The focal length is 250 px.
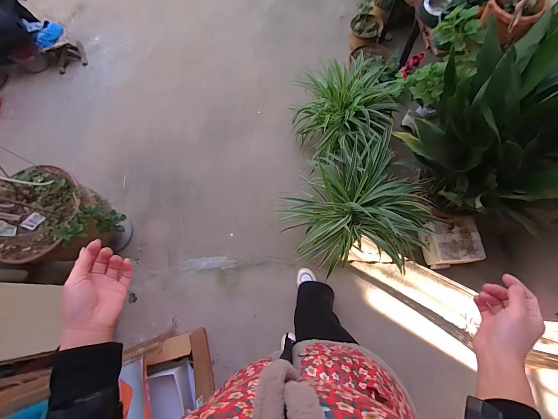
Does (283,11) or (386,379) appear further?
(283,11)

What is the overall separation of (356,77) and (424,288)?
1142 mm

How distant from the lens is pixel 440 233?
4.133ft

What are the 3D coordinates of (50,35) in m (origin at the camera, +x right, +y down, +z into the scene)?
(-1.537, -1.170, 1.712)

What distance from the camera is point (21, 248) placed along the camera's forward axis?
1.029m

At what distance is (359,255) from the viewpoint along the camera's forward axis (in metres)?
1.393

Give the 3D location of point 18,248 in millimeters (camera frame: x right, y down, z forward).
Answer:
(-1052, 156, 1029)

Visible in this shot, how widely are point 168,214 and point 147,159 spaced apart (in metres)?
0.404

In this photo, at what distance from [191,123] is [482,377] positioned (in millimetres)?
1808

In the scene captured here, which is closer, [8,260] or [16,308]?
[16,308]

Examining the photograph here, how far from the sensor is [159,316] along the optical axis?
1.297m

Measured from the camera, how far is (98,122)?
1776 mm

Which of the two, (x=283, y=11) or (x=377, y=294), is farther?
(x=283, y=11)

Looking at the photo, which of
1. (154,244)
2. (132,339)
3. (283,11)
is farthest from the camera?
(283,11)

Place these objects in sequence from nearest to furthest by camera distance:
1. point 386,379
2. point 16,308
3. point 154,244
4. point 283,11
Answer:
1. point 386,379
2. point 16,308
3. point 154,244
4. point 283,11

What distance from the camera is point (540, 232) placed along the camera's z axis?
3.289 feet

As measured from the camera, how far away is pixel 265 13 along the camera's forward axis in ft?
6.453

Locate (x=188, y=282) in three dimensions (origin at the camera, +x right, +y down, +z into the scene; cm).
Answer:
(-48.6, 39.2, 137.5)

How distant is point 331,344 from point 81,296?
1.412 feet

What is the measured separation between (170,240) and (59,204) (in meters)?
0.569

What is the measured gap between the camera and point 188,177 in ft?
5.271

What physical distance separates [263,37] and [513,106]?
1.713 metres

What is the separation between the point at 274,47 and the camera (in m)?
1.859
